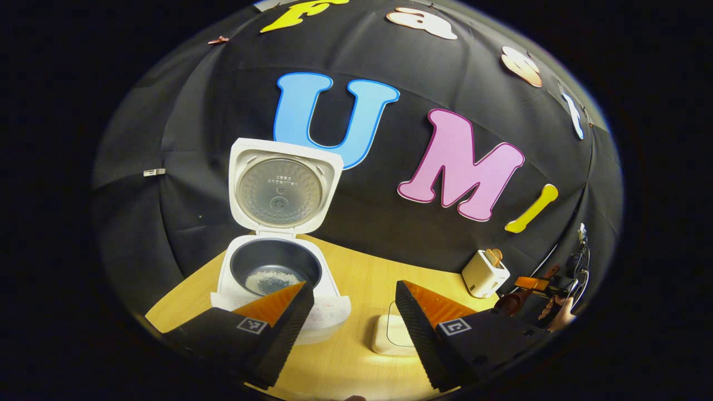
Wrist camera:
How far does the camera sit from point x=243, y=204 (metres)? around 0.344 m
distance from camera to point x=415, y=233 (metres)? around 0.583 m
Please estimate how far point x=300, y=268 lies from point x=415, y=233. In metres, please. around 0.391 m
Camera-to-point x=259, y=307 range (metres)? around 0.088 m
Range to point x=300, y=268 (metres)? around 0.424 m
how far away is point x=375, y=136 from the camera in this shot
In metres, please. around 0.421 m
Along the viewing direction, how far away is point x=206, y=204 (metres)? around 0.543 m
Based on this photo, what's the distance between point x=260, y=261 and point x=206, y=204 (metres)? around 0.428 m
